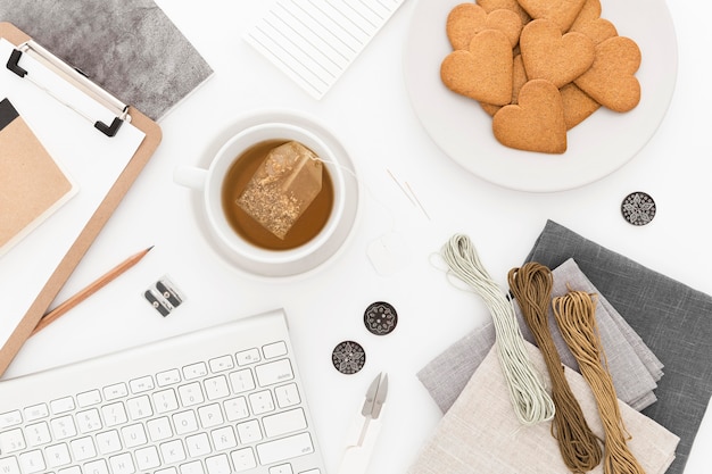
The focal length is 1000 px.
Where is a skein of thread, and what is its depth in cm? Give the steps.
Location: (505, 334)
Edge pixels: (457, 234), (544, 421)
Apparent span = sqrt((544 - 457)^2 + (421 - 234)^2) = 206 px
Physical span: about 14.9 cm
Distance = focal length * physical span / apparent span = 1000 * 14.9 / 206 = 72.3 cm
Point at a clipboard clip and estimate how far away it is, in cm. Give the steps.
Location: (73, 81)
Edge pixels: (17, 47), (130, 119)
Apparent span = sqrt((130 - 17)^2 + (119 - 47)^2) = 134 px
Physical span: about 9.8 cm
Distance = focal length * physical span / apparent span = 1000 * 9.8 / 134 = 73.1 cm
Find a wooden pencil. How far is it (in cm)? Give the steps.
Location: (89, 290)
Edge pixels: (30, 334), (152, 247)
Apparent span = sqrt((152 - 30)^2 + (334 - 247)^2) = 150 px
Physical span: about 11.2 cm
Distance = focal length * physical span / apparent span = 1000 * 11.2 / 150 = 74.7 cm
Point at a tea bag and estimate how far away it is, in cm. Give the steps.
Location: (282, 188)
Edge pixels: (261, 223), (307, 148)
Apparent span = sqrt((307 - 261)^2 + (223 - 148)^2) = 88 px
Physical span: about 6.2 cm
Distance = focal length * physical span / apparent span = 1000 * 6.2 / 88 = 70.5 cm
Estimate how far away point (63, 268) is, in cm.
73.6
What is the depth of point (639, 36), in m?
0.722
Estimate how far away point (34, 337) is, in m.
0.741
